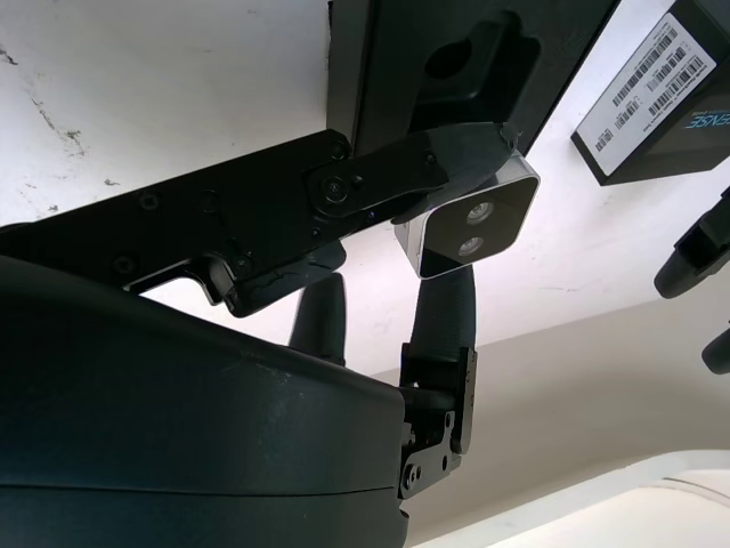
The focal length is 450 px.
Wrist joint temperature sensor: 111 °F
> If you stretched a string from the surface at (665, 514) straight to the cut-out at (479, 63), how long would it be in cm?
~112.6 centimetres.
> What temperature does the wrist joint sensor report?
111 °F
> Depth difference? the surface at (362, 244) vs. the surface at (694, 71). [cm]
~12.3 centimetres.
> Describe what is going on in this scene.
A black robot gripper is holding a small silver device with a glossy dark front above a white surface. Dark packaging with recesses sits behind it, and a black box with a white barcode label is off to one side. The tips of another black gripper show at the right edge.
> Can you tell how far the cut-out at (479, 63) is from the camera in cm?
~17.7 centimetres.
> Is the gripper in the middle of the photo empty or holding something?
It is holding a small silver device with a dark front face.
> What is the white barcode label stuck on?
The label is on the dark box at the upper right.
